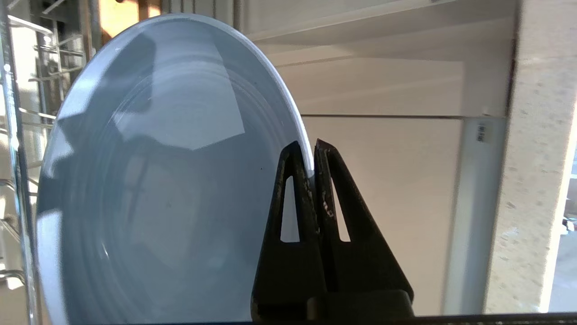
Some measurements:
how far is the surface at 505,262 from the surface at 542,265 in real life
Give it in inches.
about 0.9 inches
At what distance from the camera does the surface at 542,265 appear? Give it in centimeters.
about 23.0 centimeters
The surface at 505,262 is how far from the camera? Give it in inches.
about 9.7 inches
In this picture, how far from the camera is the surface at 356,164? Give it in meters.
about 0.336 meters
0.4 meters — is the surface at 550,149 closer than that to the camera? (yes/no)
yes
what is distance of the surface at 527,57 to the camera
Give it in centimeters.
about 22.3 centimeters
